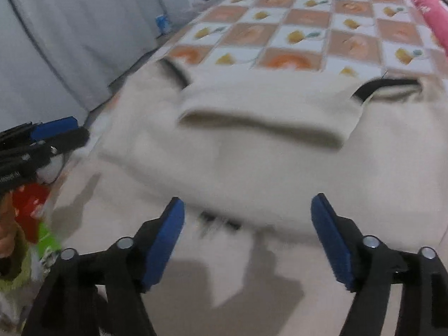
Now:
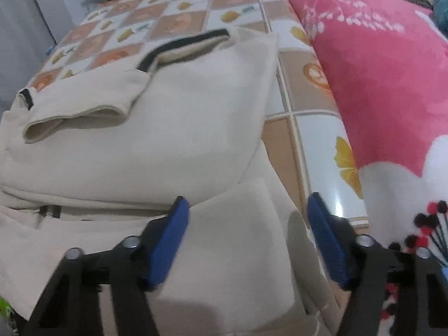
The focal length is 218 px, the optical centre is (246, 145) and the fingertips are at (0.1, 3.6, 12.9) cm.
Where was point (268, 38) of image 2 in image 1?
out of view
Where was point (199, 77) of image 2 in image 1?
[403, 125]
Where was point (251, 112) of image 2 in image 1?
out of view
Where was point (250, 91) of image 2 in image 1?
[446, 156]
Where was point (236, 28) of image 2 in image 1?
[424, 81]
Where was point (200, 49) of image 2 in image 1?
[399, 95]
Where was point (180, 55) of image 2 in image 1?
[385, 95]
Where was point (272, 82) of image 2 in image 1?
out of view
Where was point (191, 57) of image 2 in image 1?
[391, 100]
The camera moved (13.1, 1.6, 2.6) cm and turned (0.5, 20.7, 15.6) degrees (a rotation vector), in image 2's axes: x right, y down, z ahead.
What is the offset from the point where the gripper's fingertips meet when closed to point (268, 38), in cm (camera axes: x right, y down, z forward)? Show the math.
Match in image 1: out of view, so can't triangulate
Depth ≈ 22.8 cm
Right of the camera ≈ 2.5 cm
Down from the camera ≈ -12.2 cm
Offset = (right, down, depth) − fingertips = (2.5, -12.2, 22.8) − (0.1, 3.6, 12.9) = (2.4, -15.8, 9.9) cm
Between the fingers? no
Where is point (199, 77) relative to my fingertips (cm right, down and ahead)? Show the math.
Match in image 1: (403, 125)
Lens distortion: too large to triangulate
Depth ≈ 19.2 cm
Right of the camera ≈ -4.4 cm
Down from the camera ≈ -6.3 cm
Offset = (right, down, depth) − fingertips = (-4.4, -6.3, 19.2) − (0.1, 3.6, 12.9) = (-4.5, -9.9, 6.3) cm
Between the fingers? no
